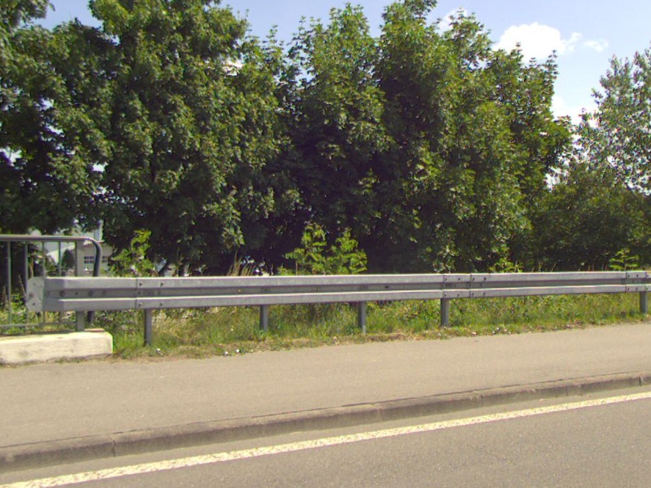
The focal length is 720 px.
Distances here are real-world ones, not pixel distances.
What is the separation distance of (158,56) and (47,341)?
4.34 m

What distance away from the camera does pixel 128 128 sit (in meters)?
9.01

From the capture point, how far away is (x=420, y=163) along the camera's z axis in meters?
11.6

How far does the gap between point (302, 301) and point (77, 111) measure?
3.60 metres

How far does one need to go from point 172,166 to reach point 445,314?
4.11 meters

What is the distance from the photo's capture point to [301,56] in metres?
12.3

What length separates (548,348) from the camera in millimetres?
7963

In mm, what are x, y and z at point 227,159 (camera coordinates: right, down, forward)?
(-1370, -1132, 9975)

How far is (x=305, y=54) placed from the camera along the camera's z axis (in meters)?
12.2

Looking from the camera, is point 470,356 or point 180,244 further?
point 180,244

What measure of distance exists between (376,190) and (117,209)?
13.7ft

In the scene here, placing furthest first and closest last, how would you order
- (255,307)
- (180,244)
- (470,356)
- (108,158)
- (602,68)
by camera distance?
(602,68)
(180,244)
(108,158)
(255,307)
(470,356)

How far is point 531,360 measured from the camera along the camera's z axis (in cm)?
725

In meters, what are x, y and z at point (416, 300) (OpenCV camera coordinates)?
(1.22, 0.72, 9.77)

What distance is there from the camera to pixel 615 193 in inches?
705

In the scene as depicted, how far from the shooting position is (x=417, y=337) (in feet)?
28.1

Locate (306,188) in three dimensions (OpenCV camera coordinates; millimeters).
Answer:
(-324, -868, 11800)

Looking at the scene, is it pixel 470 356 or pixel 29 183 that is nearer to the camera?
pixel 470 356

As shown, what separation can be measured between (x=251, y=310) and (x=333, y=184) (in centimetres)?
332

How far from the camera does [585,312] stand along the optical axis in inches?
418

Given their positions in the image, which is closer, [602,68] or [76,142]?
[76,142]

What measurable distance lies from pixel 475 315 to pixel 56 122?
5.83 meters

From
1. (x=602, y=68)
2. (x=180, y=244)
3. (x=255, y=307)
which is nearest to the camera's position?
(x=255, y=307)
